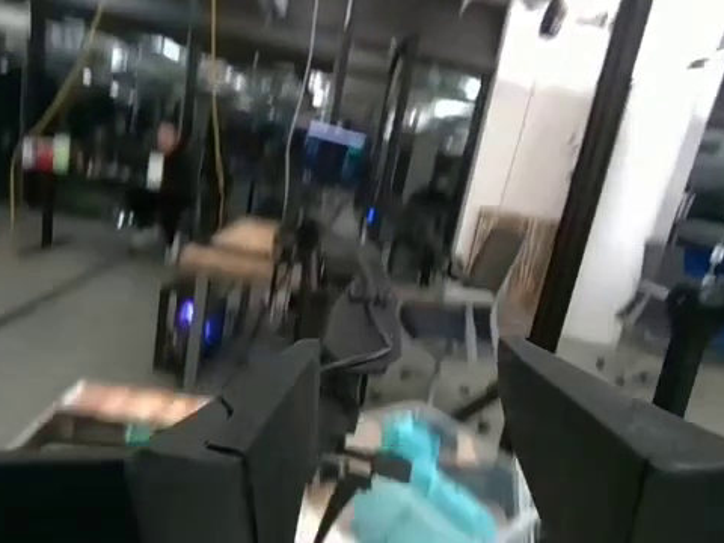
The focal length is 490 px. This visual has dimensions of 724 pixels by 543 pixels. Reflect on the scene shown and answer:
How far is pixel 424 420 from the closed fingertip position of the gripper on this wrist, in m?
0.635

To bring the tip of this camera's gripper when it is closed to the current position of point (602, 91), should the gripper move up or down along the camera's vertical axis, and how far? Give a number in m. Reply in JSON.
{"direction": "up", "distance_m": 0.260}

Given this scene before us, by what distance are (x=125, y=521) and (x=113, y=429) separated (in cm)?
88.1

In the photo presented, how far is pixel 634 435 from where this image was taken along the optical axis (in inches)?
2.47

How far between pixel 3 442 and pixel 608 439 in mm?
2473

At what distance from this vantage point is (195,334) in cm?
209.2

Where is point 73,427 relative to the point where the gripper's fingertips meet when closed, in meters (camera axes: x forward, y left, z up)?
(0.662, 0.469, -0.227)

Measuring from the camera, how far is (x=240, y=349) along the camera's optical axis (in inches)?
104.24

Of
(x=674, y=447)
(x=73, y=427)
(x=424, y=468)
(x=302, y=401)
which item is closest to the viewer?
(x=674, y=447)

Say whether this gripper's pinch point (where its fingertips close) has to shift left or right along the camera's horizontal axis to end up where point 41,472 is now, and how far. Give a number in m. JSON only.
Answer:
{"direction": "left", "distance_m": 0.035}

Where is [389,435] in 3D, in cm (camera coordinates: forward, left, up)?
(66.7, -3.8, -22.5)

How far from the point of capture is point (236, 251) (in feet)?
6.940

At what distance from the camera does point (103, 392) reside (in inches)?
35.66

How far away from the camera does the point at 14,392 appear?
2.259 m

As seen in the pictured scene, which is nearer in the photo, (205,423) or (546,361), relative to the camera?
(205,423)

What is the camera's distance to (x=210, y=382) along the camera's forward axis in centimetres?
228.6

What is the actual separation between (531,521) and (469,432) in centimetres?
17.0

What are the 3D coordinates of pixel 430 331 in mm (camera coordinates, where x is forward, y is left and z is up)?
(2602, -366, -318)

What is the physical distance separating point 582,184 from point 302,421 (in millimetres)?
685

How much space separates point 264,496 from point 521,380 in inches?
2.01

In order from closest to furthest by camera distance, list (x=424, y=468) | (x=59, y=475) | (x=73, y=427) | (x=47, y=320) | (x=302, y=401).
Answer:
(x=59, y=475)
(x=302, y=401)
(x=424, y=468)
(x=73, y=427)
(x=47, y=320)

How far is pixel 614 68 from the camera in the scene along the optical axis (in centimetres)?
62.9

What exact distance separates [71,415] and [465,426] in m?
0.634

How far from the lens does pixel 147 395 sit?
92.4cm

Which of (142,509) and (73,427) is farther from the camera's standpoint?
(73,427)

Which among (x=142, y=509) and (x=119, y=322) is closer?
(x=142, y=509)

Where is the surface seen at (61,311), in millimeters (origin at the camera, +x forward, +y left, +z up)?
(3154, 1938, -258)
